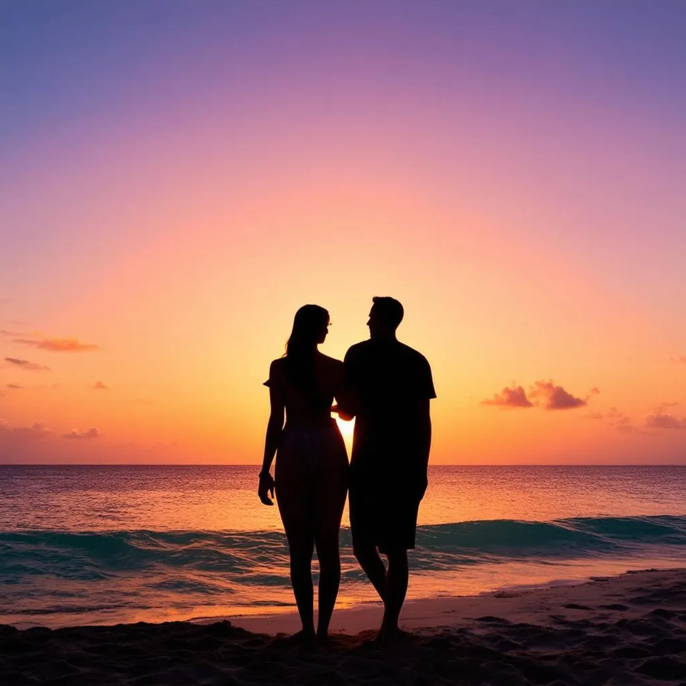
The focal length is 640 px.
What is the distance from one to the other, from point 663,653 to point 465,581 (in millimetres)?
5921

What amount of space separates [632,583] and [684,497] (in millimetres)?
35451

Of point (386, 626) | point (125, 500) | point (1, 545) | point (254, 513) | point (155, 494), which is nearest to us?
point (386, 626)

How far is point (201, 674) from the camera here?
3.89 metres

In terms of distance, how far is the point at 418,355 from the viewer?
14.9 ft

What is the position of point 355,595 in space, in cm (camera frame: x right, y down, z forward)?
(16, 329, 831)

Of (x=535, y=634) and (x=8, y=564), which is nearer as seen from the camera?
(x=535, y=634)

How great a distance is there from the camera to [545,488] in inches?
2133

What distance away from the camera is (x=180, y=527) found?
18.1m

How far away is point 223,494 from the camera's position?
129 feet

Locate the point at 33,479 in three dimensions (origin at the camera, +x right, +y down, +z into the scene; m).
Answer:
(-32.61, 14.41, 67.25)

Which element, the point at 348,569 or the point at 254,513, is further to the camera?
the point at 254,513

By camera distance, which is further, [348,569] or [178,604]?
[348,569]

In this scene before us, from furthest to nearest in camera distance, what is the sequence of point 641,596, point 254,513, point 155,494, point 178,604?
1. point 155,494
2. point 254,513
3. point 178,604
4. point 641,596

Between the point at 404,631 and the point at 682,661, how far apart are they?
188 cm

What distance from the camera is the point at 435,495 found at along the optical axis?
129 feet

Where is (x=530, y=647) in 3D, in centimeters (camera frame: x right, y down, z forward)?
(137, 223, 466)

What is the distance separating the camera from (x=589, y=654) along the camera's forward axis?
4415 mm

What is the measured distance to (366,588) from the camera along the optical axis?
8840 millimetres

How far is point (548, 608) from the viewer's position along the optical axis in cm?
624

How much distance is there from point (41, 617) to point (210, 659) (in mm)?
4025

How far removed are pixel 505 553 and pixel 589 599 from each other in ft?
26.8

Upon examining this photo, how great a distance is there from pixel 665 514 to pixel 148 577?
19752 mm
